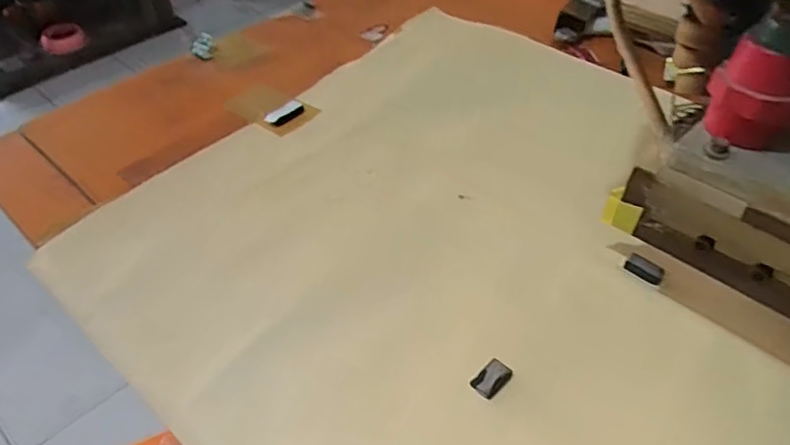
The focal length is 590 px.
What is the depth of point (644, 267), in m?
0.377
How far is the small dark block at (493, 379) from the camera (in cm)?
33.2
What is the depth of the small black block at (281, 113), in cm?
51.2
